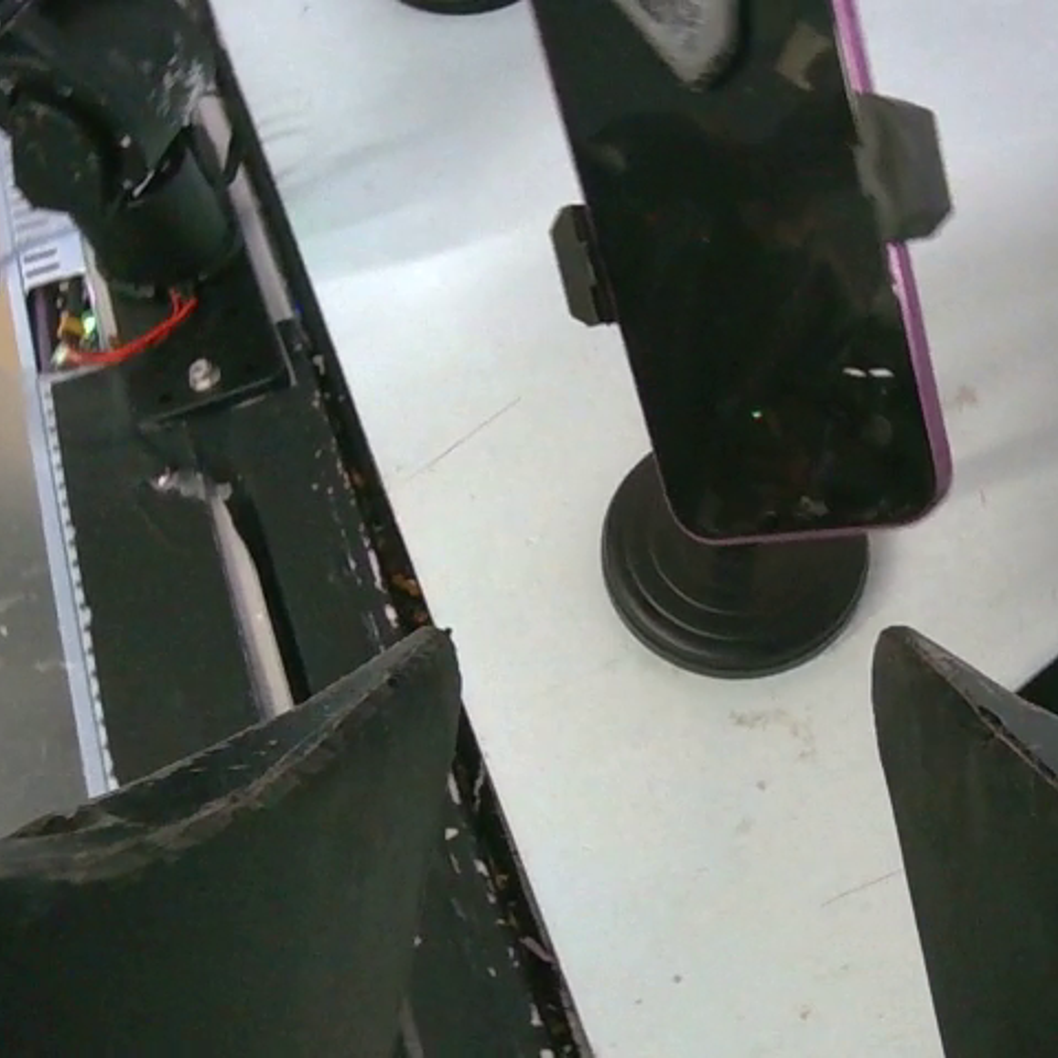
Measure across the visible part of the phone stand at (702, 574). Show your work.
Real size: about 10.5 cm
Opposite edges: (603, 537), (842, 628)
Size in pixels = sqrt((842 - 603)^2 + (628 - 537)^2) = 256 px
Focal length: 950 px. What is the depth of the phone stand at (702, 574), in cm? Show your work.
Distance = focal length * real size / size in pixels = 950 * 10.5 / 256 = 39.0 cm
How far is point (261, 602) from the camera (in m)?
0.397
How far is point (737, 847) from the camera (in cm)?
35.3
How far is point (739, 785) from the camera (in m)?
0.364
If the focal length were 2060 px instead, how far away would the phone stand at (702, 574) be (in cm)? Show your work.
Distance = focal length * real size / size in pixels = 2060 * 10.5 / 256 = 84.5 cm
